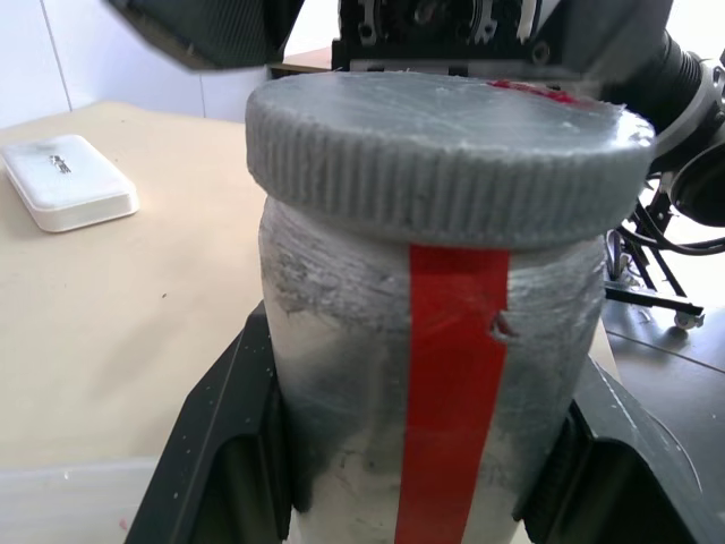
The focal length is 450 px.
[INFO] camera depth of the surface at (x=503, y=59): 4.4 inches
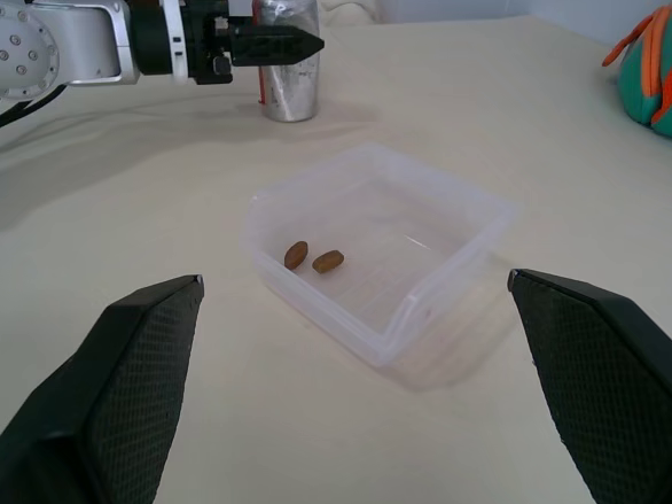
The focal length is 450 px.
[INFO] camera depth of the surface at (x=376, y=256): 10.8 inches
